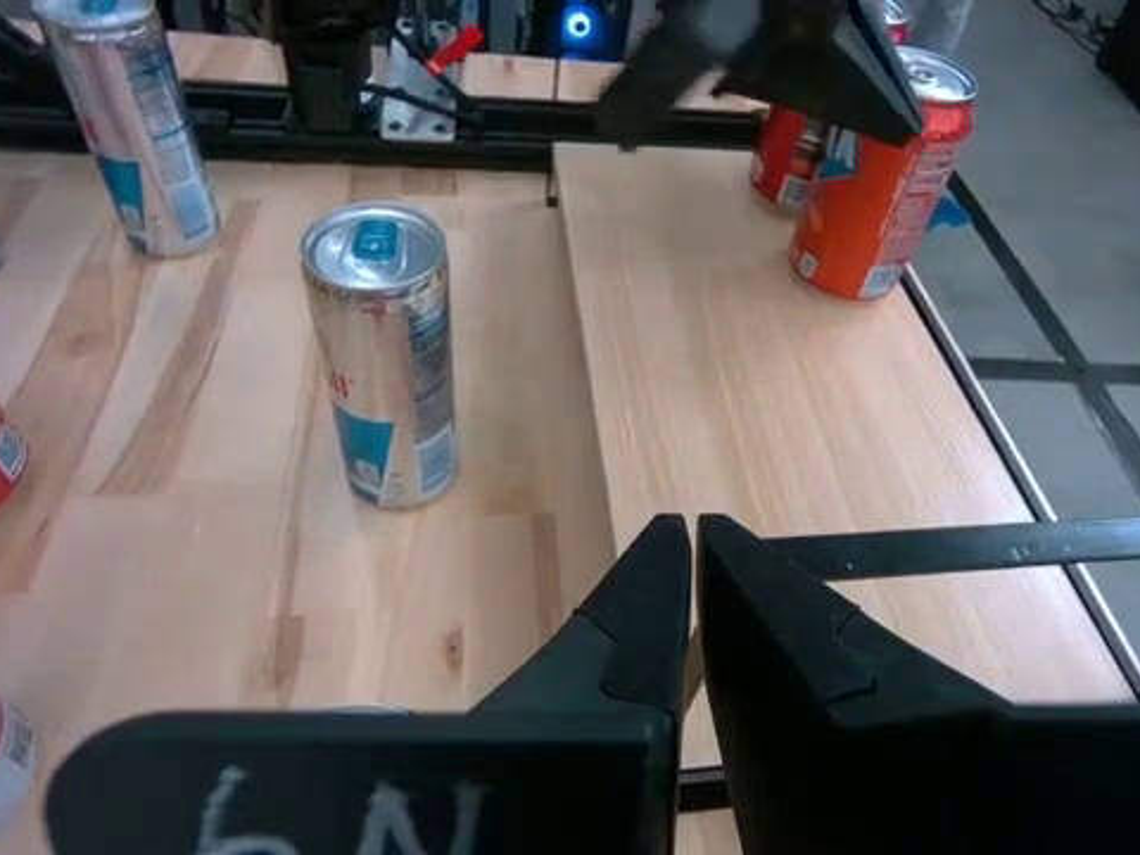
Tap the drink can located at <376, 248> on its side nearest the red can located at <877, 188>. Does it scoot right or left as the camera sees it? Left
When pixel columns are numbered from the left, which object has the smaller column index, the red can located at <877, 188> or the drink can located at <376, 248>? The drink can
